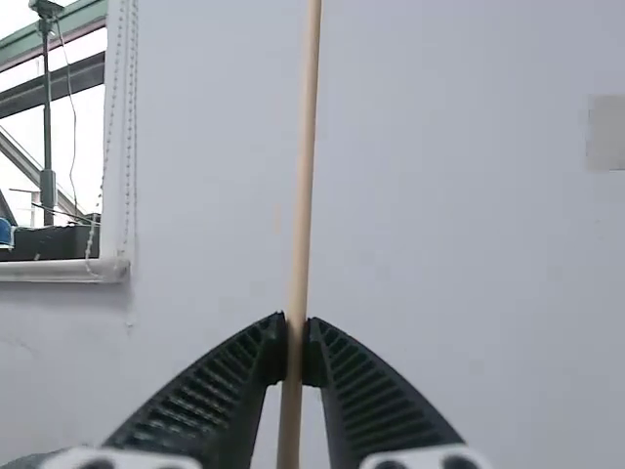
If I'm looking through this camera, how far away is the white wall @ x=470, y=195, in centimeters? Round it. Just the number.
38
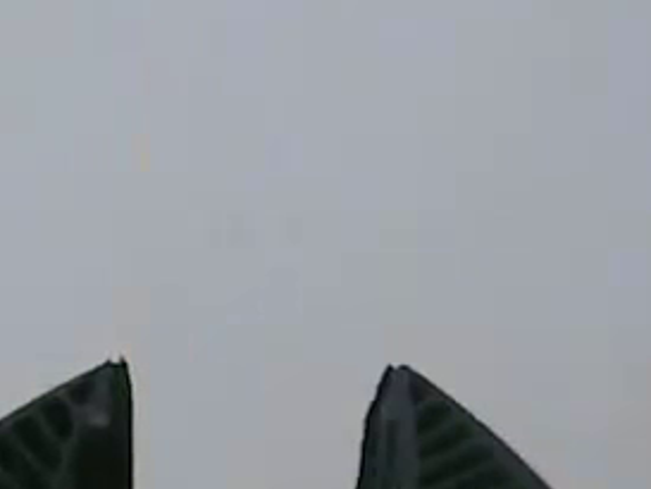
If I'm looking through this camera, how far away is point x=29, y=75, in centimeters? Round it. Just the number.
43
